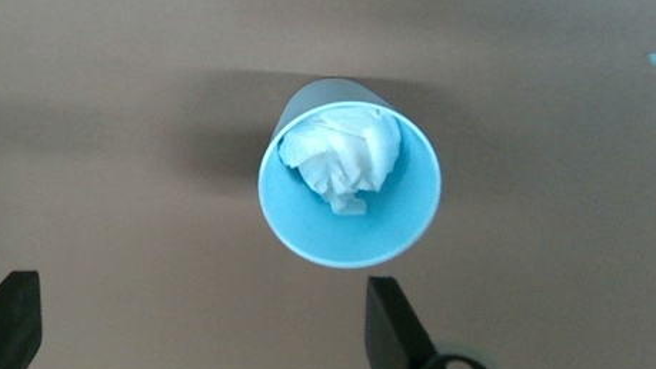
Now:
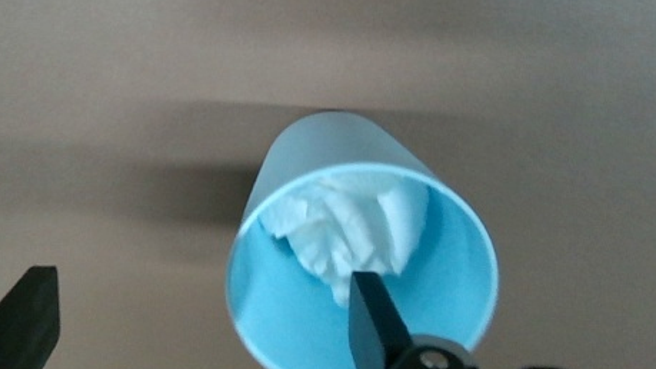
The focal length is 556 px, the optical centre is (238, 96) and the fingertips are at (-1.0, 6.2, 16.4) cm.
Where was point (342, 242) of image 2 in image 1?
[338, 167]
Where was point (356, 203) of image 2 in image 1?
[348, 139]
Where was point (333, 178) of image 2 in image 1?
[333, 122]
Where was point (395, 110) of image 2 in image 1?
[382, 79]
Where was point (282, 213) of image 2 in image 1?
[295, 149]
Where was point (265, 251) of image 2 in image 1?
[283, 178]
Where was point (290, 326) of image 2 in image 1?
[303, 225]
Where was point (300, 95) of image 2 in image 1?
[309, 66]
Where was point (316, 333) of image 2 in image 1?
[321, 231]
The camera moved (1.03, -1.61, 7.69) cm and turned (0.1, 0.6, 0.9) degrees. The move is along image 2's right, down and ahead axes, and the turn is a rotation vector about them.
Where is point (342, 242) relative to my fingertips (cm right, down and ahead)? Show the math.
Match in image 1: (338, 167)
Lens distortion: small
Without the rotation = (338, 167) rotated by (-0.1, -0.6, -0.9) degrees = (333, 166)
Shift in y = 166 - 242 = -76 px
Pixels from centre = 166 - 96 = 70 px
Depth = (focal length × move down - pixels from centre × move ahead) / shift = (556 × (-1.61) - 70 × 7.69) / (-76) = (-895.16 - 538.3) / (-76) = -1433.46 / (-76) = 18.9 cm
Right of the camera = (x - centre x) × depth / focal length = (342 - 238) × 18.9 / 556 = 3.5 cm
Down from the camera = (y - centre y) × depth / focal length = (242 - 96) × 18.9 / 556 = 5.0 cm
From the fingertips = (right, down, depth) - fingertips = (3.5, 5.0, 18.9) - (-1.0, 6.2, 16.4) = (4.5, -1.2, 2.5) cm
If I closed now, would that point be between the fingertips? no
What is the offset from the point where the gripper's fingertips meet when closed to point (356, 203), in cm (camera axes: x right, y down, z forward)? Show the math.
Match in image 1: (348, 139)
Lens distortion: small
Without the rotation = (348, 139) rotated by (-0.1, -0.6, -0.9) degrees = (343, 138)
Shift in y = 138 - 203 = -65 px
Pixels from centre = 138 - 96 = 42 px
Depth = (focal length × move down - pixels from centre × move ahead) / shift = (556 × (-1.61) - 42 × 7.69) / (-65) = (-895.16 - 322.98) / (-65) = -1218.14 / (-65) = 18.7 cm
Right of the camera = (x - centre x) × depth / focal length = (356 - 238) × 18.7 / 556 = 4.0 cm
Down from the camera = (y - centre y) × depth / focal length = (203 - 96) × 18.7 / 556 = 3.6 cm
From the fingertips = (right, down, depth) - fingertips = (4.0, 3.6, 18.7) - (-1.0, 6.2, 16.4) = (5.0, -2.6, 2.3) cm
If I closed now, would that point be between the fingertips? no
